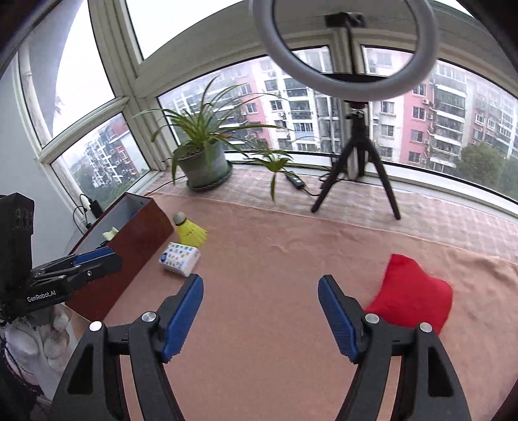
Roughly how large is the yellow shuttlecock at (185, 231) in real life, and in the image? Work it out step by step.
Real size: about 7.3 cm
Opposite edges: (173, 221), (202, 244)
Size in the image = sqrt((202 - 173)^2 + (244 - 221)^2) = 37 px
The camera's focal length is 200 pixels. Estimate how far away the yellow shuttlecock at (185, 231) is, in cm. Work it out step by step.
Depth = focal length * real size / size in the image = 200 * 7.3 / 37 = 39.5 cm
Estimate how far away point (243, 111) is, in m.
0.498
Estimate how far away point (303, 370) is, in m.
0.193
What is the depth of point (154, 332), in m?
0.065
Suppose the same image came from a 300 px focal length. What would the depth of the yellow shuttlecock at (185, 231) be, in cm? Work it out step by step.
Depth = focal length * real size / size in the image = 300 * 7.3 / 37 = 59.2 cm
